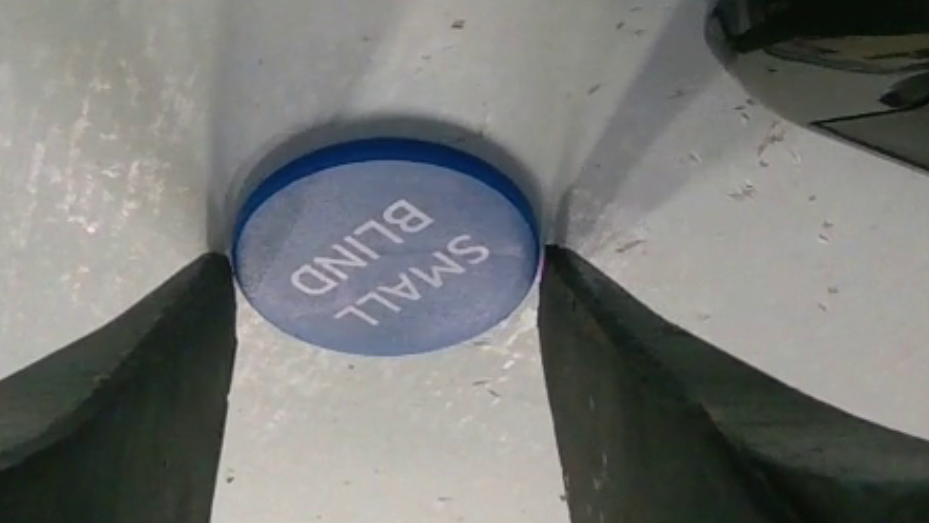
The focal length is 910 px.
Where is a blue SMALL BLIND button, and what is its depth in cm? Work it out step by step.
Position in the image: (384, 235)
Opposite edges: (234, 247), (540, 247)
Apparent size = 540 - 234 = 306 px
Real size ≈ 4.7 cm
Distance from the camera = focal length · real size / apparent size = 910 · 4.7 / 306 = 14.0 cm
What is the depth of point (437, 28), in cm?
11.7
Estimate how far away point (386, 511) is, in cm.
21.2
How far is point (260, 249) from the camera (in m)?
0.14
